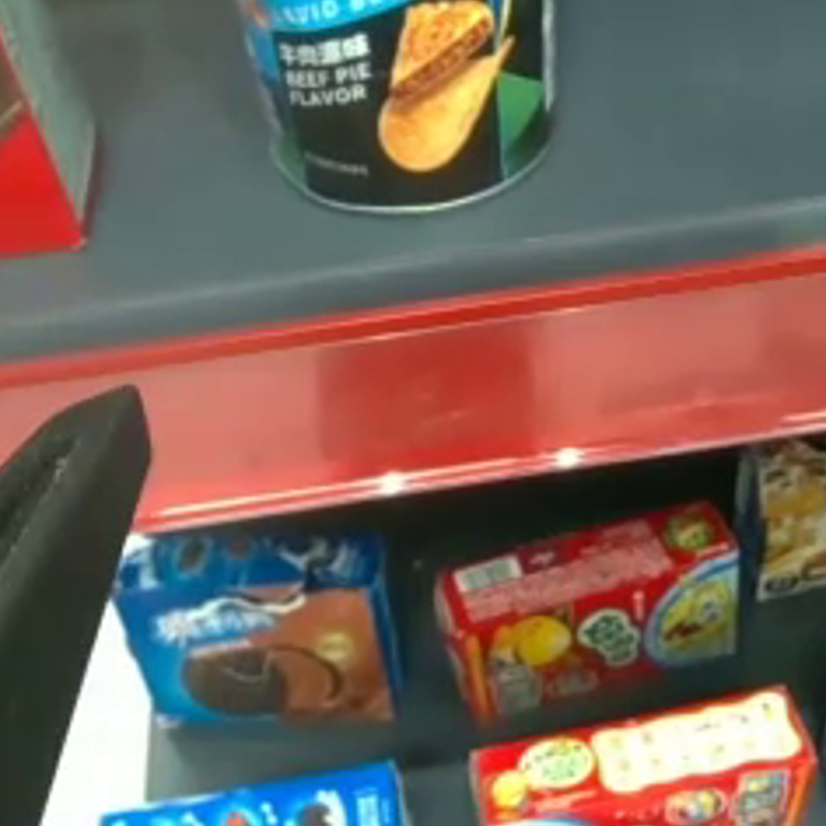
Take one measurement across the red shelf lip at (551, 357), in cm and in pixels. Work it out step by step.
Physical size ≈ 3.8 cm
Edges: (542, 293), (567, 462)
Size in the image = sqrt((567 - 542)^2 + (462 - 293)^2) = 171 px
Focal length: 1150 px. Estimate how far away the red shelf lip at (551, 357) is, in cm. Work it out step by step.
Depth = focal length * physical size / size in the image = 1150 * 3.8 / 171 = 25.6 cm
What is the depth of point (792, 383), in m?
0.246
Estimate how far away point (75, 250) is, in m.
0.248
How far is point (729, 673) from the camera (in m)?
0.639
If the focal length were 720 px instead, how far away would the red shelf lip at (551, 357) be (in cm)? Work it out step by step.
Depth = focal length * physical size / size in the image = 720 * 3.8 / 171 = 16.0 cm
